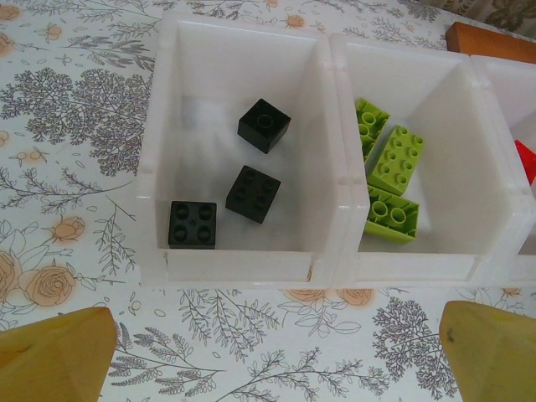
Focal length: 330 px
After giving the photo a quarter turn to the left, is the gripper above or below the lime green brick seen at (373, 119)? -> below
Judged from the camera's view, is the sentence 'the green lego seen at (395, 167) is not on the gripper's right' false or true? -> false
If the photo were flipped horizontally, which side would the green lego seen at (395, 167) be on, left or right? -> left
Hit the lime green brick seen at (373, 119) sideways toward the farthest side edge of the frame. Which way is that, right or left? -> left
